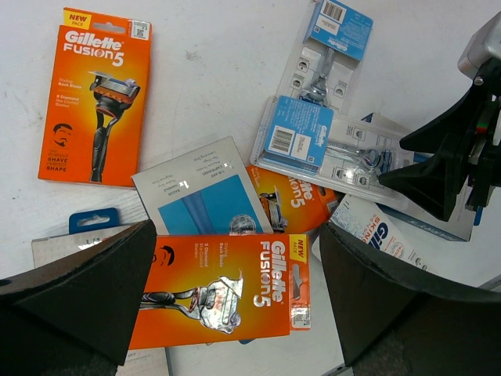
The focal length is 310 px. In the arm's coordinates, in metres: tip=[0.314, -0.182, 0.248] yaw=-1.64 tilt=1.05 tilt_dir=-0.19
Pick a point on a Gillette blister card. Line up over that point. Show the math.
Gillette blister card: at (200, 192)
Where the gripper would land: (210, 231)
Error right in the picture ~ -0.012 m
Error up in the picture ~ 0.039 m
Picture right, in the arm's axes = (cos(yaw), sin(yaw)) = (cos(-1.64), sin(-1.64)) = (-0.069, -0.998)
Picture up, in the arm's axes = (-sin(yaw), cos(yaw)) = (0.998, -0.069)
Move = error right * picture right + error up * picture up = -0.012 * (-0.069, -0.998) + 0.039 * (0.998, -0.069) = (0.040, 0.009) m
New position = tip + move = (0.314, -0.182) + (0.040, 0.009) = (0.354, -0.173) m
Length of the move = sqrt(0.040**2 + 0.009**2) = 0.041 m
Lined up before the move (within 0.02 m)? 0.041 >= 0.02, so no
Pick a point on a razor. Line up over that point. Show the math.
Razor: at (115, 94)
Where the gripper would land: (210, 231)
Error right in the picture ~ -0.110 m
Error up in the picture ~ 0.152 m
Picture right, in the arm's axes = (cos(yaw), sin(yaw)) = (cos(-1.64), sin(-1.64)) = (-0.069, -0.998)
Picture up, in the arm's axes = (-sin(yaw), cos(yaw)) = (0.998, -0.069)
Move = error right * picture right + error up * picture up = -0.110 * (-0.069, -0.998) + 0.152 * (0.998, -0.069) = (0.159, 0.099) m
New position = tip + move = (0.314, -0.182) + (0.159, 0.099) = (0.473, -0.083) m
Length of the move = sqrt(0.159**2 + 0.099**2) = 0.187 m
Lined up before the move (within 0.02 m)? 0.187 >= 0.02, so no
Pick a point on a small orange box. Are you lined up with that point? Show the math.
Small orange box: at (102, 63)
Where the gripper would land: (210, 231)
Error right in the picture ~ -0.126 m
Error up in the picture ~ 0.187 m
Picture right, in the arm's axes = (cos(yaw), sin(yaw)) = (cos(-1.64), sin(-1.64)) = (-0.069, -0.998)
Picture up, in the arm's axes = (-sin(yaw), cos(yaw)) = (0.998, -0.069)
Move = error right * picture right + error up * picture up = -0.126 * (-0.069, -0.998) + 0.187 * (0.998, -0.069) = (0.195, 0.113) m
New position = tip + move = (0.314, -0.182) + (0.195, 0.113) = (0.509, -0.069) m
Length of the move = sqrt(0.195**2 + 0.113**2) = 0.225 m
Lined up (within 0.02 m)? 0.225 >= 0.02, so no
